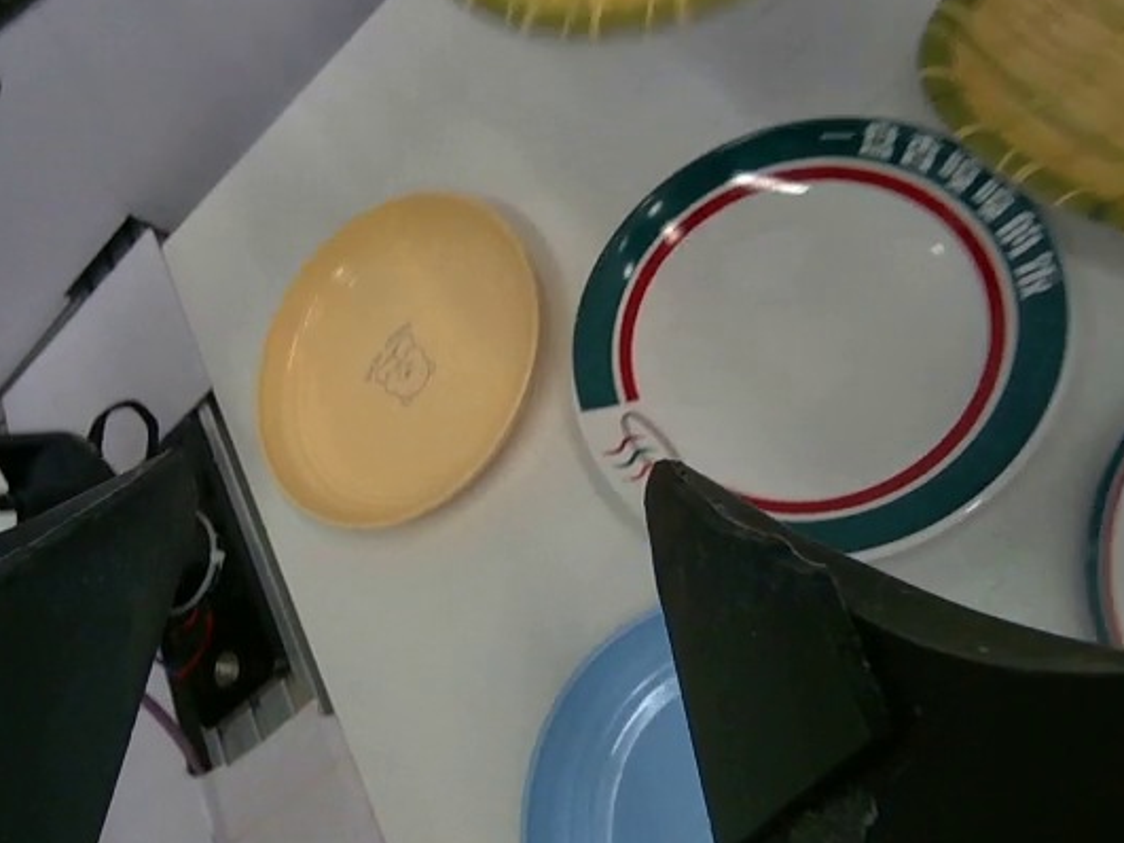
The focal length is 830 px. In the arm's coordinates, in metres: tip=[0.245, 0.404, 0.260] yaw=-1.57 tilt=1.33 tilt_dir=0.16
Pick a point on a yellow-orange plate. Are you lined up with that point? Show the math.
Yellow-orange plate: pixel (394, 359)
Spot straight below the gripper: (760, 622)
Gap right in the image ≈ -0.189 m
Gap up in the image ≈ 0.161 m
Image right, in the arm's axes = (cos(yaw), sin(yaw)) = (cos(-1.57), sin(-1.57)) = (0.001, -1.000)
Image up, in the arm's axes = (-sin(yaw), cos(yaw)) = (1.000, 0.001)
Move = gap right · image right + gap up · image up = -0.189 · (0.001, -1.000) + 0.161 · (1.000, 0.001) = (0.161, 0.189) m
New position = tip + move = (0.245, 0.404) + (0.161, 0.189) = (0.406, 0.593) m
Distance to move = √(0.161² + 0.189²) = 0.248 m
Lined up (within 0.02 m)? 0.248 ≥ 0.02, so no
